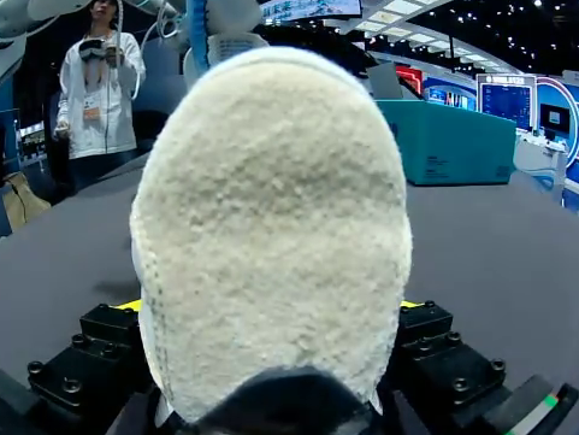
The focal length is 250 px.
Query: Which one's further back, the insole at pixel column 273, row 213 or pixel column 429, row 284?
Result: pixel column 429, row 284
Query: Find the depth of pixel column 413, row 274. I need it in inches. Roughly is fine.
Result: 7 in
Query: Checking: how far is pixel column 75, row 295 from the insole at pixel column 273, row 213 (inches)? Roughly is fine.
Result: 7 in
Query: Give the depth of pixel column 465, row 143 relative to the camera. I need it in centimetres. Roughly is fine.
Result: 36 cm
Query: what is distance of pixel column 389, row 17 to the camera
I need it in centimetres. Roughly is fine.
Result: 482 cm
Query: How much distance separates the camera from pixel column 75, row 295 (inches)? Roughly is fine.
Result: 5 in
